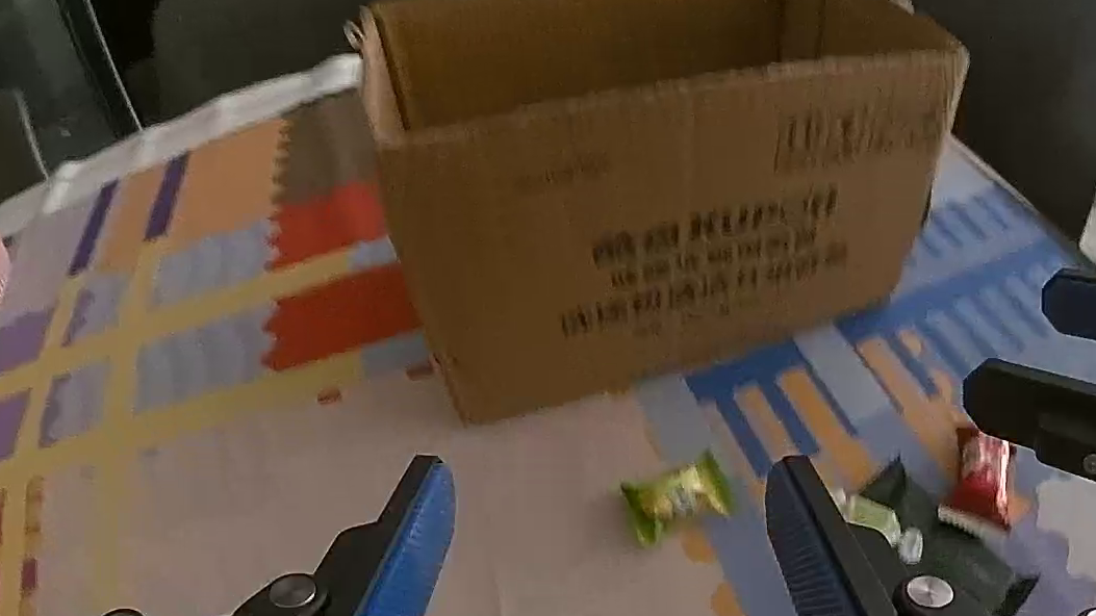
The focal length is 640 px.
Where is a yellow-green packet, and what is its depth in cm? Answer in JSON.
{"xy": [677, 496], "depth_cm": 24.4}
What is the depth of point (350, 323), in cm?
33.4
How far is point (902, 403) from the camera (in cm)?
28.2
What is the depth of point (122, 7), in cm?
225.4
